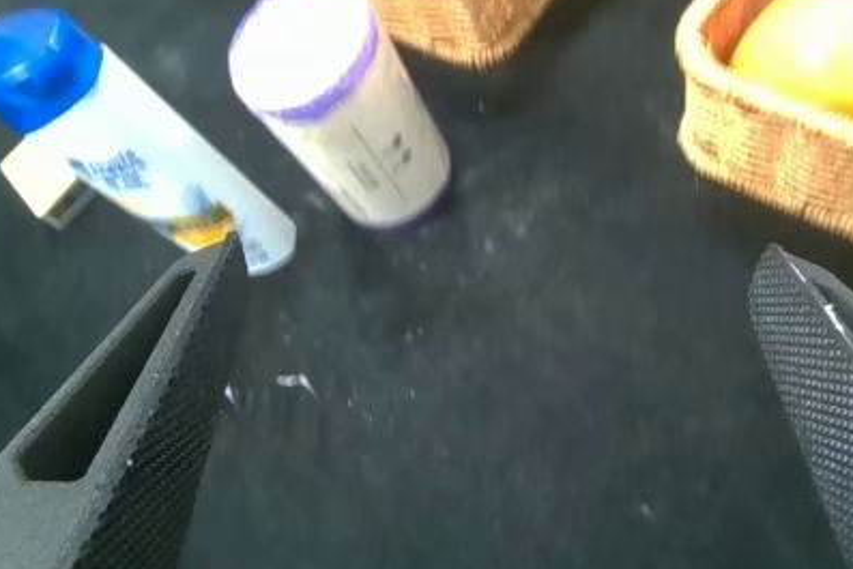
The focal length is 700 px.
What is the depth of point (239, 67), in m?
0.278
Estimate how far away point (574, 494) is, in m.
0.287
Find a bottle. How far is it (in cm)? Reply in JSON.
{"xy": [52, 80], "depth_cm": 24.3}
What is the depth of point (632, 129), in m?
0.343
